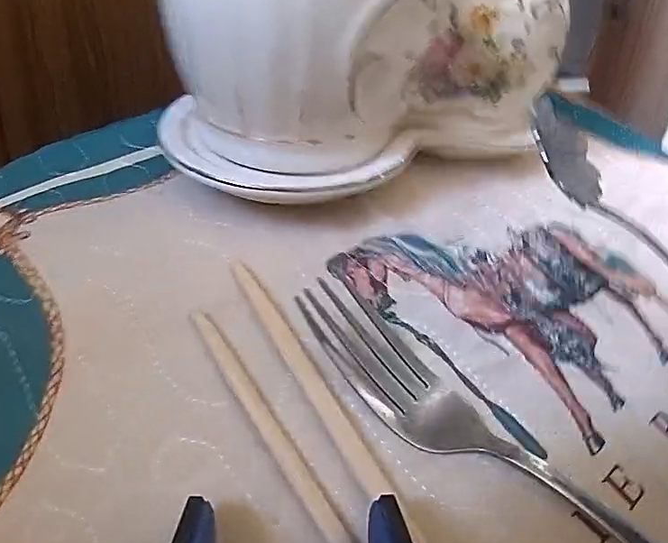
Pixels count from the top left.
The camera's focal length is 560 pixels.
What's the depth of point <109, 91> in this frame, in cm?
around 42.9 cm
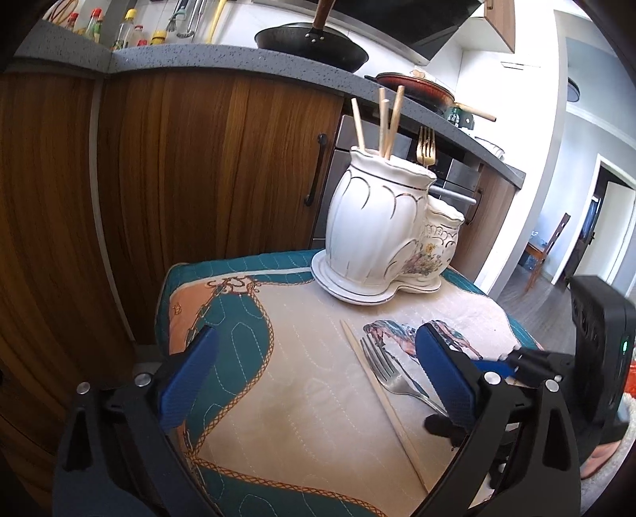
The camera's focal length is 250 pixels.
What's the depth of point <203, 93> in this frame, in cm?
around 30.6 cm
